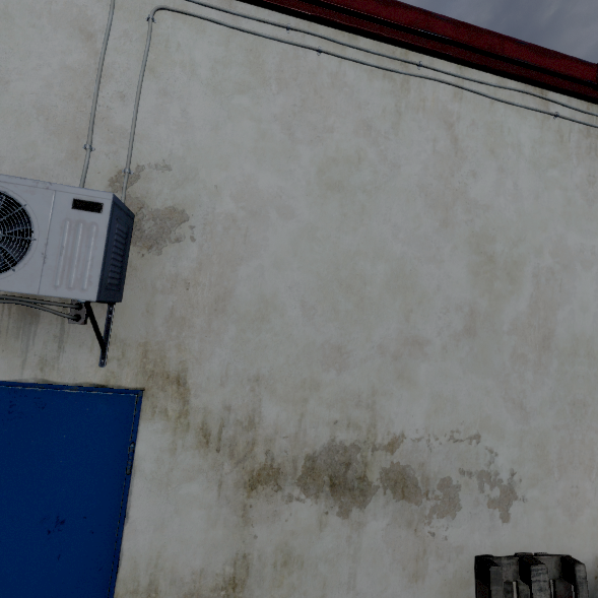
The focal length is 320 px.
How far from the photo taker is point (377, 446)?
226cm

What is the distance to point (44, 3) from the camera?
1907 mm

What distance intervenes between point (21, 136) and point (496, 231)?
3237 mm

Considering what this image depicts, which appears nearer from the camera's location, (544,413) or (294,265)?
(294,265)

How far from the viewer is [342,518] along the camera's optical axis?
2.20m

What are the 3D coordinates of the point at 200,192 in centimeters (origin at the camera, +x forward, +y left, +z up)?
(206, 63, 69)

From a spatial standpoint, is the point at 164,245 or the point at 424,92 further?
the point at 424,92

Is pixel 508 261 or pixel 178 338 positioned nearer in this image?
pixel 178 338

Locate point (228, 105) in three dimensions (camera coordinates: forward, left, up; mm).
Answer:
(2117, 464, 1281)

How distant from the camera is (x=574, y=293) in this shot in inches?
104

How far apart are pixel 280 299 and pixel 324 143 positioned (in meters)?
1.12

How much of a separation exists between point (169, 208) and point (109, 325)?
31.3 inches

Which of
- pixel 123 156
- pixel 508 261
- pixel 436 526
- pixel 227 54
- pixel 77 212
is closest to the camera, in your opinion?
pixel 77 212

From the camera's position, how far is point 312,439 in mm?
2168

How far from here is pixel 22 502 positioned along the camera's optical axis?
1884mm

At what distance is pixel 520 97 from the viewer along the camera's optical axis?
2587mm

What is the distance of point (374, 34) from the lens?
229cm

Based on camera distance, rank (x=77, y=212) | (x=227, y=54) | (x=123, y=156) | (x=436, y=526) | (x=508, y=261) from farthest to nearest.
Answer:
(x=508, y=261), (x=436, y=526), (x=227, y=54), (x=123, y=156), (x=77, y=212)

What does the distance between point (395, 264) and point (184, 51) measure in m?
1.99

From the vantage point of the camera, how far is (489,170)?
2.51 metres

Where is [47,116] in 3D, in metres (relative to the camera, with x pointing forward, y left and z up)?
(1.90, 1.50, 1.09)

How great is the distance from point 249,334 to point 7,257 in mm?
1294

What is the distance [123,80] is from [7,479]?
2.47 metres
